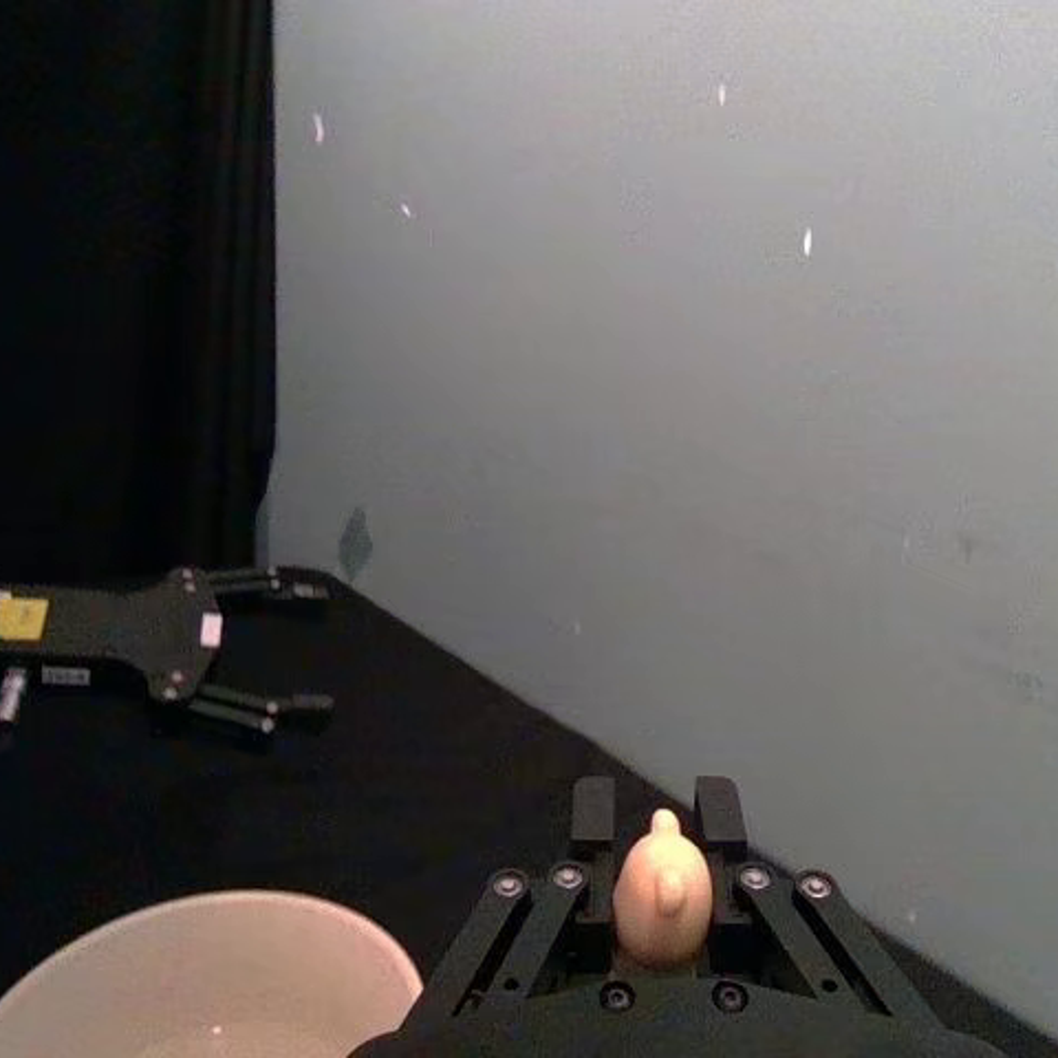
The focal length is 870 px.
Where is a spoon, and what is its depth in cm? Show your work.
Pixel: (660, 882)
Edge pixels: (613, 889), (713, 889)
Size in the image = 713 - 613 = 100 px
True size ≈ 1.5 cm
Distance from the camera = focal length · true size / size in the image = 870 · 1.5 / 100 = 13.1 cm
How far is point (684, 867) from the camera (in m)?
0.133
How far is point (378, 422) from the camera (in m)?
0.826
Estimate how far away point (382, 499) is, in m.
0.830
